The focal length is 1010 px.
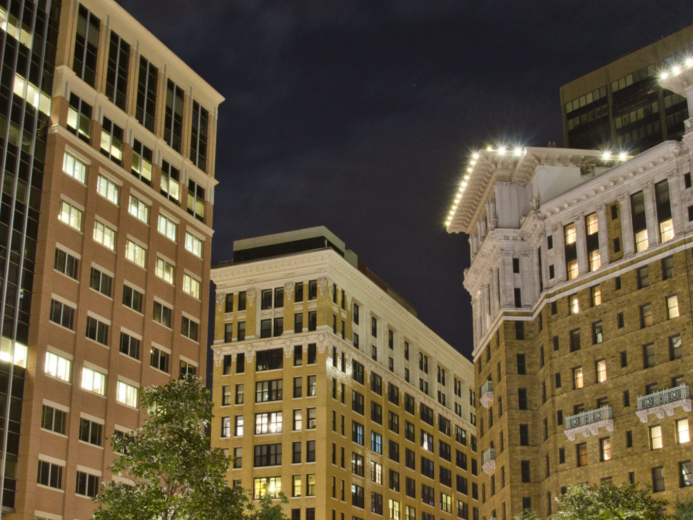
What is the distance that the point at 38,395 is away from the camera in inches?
2902

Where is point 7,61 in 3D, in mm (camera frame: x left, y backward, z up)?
(26284, -79682, 15311)

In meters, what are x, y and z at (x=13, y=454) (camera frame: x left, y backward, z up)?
(23.73, -71.55, -13.87)

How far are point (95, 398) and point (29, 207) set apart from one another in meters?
15.6

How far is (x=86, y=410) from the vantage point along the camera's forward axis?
7812 centimetres

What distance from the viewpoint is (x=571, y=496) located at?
38.9 m

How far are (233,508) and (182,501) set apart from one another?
1.74 m

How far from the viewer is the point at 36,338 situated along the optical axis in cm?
7533

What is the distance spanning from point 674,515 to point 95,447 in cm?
4397

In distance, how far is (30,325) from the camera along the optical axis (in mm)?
75882

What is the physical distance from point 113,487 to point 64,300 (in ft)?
155

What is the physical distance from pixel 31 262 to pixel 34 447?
14467 millimetres

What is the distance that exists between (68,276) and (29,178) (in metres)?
8.05

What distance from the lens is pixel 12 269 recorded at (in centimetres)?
7544

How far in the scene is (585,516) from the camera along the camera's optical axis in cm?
3725

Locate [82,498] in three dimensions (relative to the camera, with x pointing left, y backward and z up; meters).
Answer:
(19.95, -75.63, -17.95)

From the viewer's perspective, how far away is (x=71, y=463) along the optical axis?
75222 millimetres

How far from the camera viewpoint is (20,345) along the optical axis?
7462 centimetres
